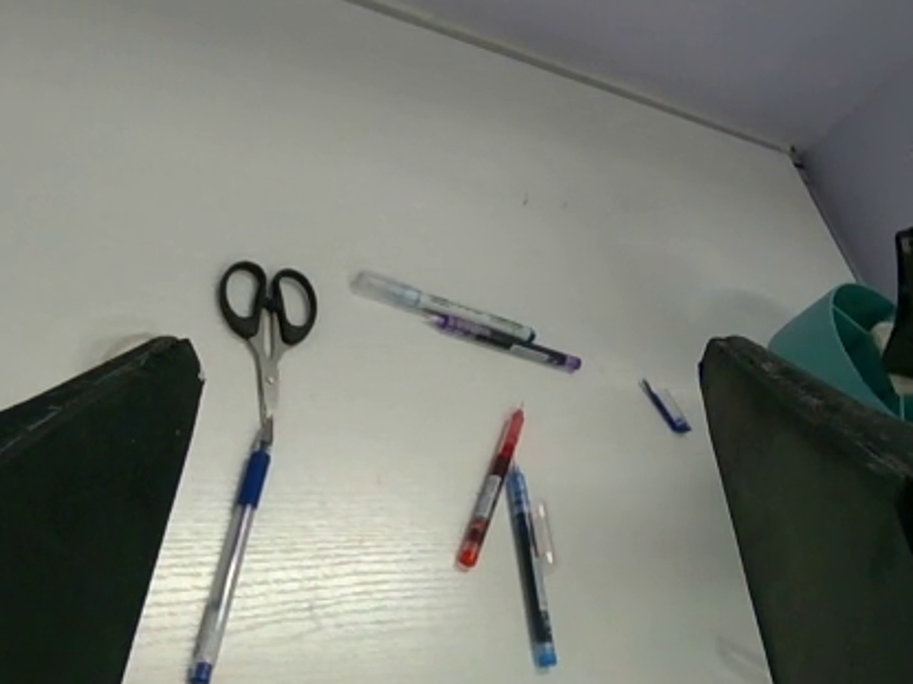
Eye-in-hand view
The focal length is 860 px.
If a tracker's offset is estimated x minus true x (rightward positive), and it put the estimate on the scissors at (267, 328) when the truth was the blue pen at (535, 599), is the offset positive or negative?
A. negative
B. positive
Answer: A
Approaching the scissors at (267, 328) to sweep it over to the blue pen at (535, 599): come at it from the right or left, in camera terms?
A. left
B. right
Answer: A
